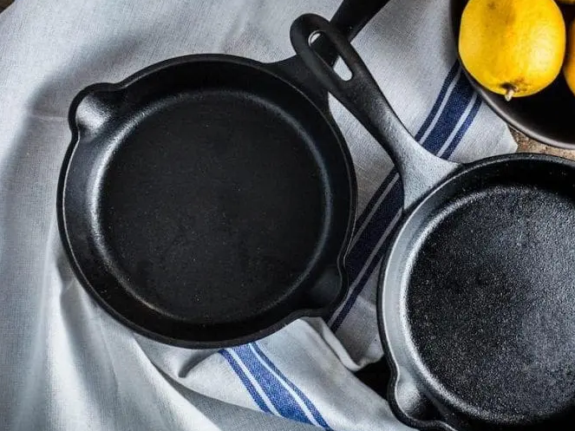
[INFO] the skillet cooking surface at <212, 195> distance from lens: 63.5 centimetres
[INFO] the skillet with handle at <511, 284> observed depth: 62.7 centimetres
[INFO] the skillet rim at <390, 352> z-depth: 59.6 centimetres
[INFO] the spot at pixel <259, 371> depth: 61.4 centimetres
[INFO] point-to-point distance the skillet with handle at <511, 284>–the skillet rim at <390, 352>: 8.1 centimetres
